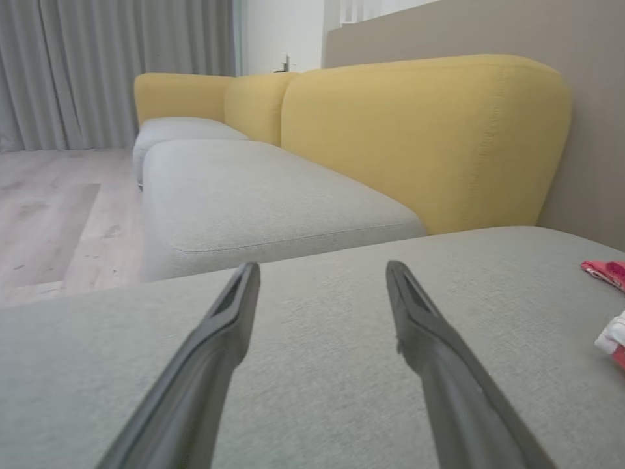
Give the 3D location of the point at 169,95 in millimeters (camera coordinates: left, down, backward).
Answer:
(1122, -1094, -2542)

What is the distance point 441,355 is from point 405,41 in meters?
1.394

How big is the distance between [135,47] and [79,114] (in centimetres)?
79.4

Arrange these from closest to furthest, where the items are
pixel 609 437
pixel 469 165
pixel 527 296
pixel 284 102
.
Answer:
1. pixel 609 437
2. pixel 527 296
3. pixel 469 165
4. pixel 284 102

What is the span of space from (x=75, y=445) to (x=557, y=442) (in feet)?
0.906

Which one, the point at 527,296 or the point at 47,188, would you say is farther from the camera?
the point at 47,188

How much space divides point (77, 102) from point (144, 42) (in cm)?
81.6

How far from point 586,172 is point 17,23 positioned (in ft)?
12.645

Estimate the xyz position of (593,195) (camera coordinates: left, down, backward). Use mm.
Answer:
(-658, -94, -707)

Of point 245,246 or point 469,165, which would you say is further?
point 469,165

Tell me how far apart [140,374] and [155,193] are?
62.3 centimetres

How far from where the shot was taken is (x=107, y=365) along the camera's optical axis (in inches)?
8.62

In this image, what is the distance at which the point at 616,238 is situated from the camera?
67.4 centimetres

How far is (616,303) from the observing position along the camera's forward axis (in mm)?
320

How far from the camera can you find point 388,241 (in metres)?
0.637

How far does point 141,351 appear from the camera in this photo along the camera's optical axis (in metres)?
0.233

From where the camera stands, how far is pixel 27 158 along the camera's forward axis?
2.561 meters

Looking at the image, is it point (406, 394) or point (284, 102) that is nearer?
point (406, 394)

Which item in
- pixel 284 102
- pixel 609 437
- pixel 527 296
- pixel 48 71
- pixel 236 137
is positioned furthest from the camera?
pixel 48 71

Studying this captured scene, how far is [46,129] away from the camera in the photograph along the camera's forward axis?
2.845m

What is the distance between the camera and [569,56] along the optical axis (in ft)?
2.350

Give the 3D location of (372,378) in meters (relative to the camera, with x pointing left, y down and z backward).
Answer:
(-0.041, 0.099, -0.212)

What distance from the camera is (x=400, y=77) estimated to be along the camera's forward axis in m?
0.828
